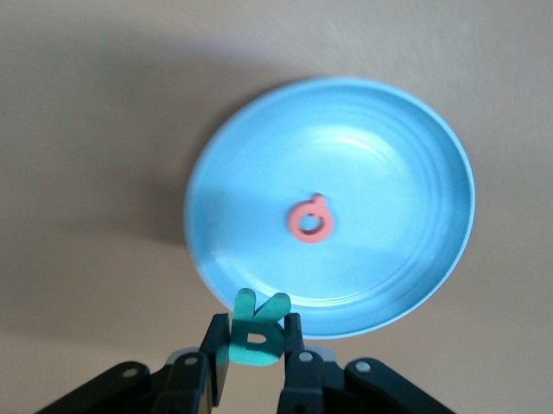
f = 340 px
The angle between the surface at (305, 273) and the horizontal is 2 degrees.
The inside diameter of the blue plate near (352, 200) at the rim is 187 mm.
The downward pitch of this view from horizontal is 67 degrees.
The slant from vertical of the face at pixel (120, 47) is 90 degrees.
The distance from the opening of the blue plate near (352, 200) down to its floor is 19 mm.
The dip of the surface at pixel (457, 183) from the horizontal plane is 53 degrees.
